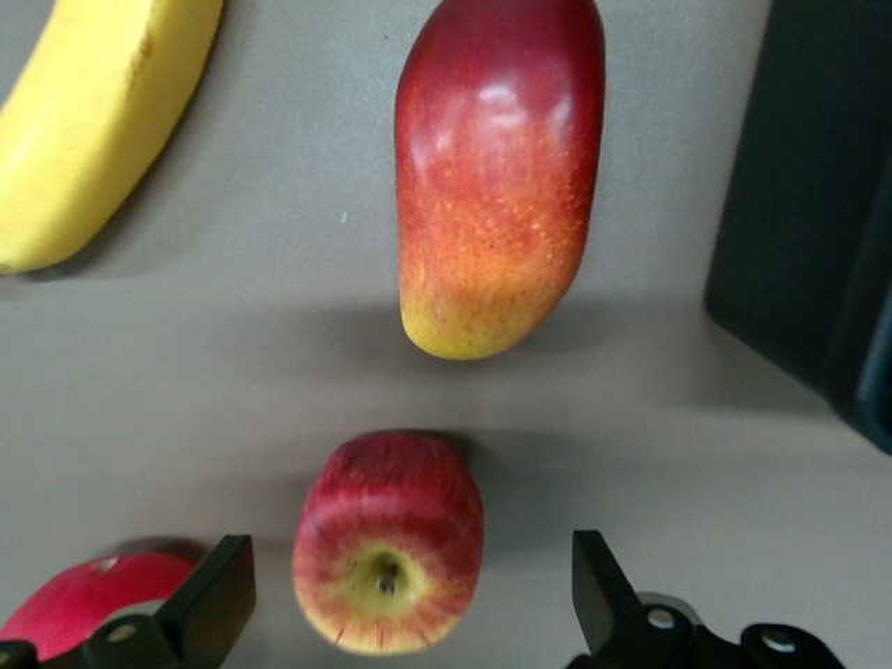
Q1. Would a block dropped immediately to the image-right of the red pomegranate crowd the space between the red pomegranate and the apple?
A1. yes

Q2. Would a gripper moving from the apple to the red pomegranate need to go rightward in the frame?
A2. no

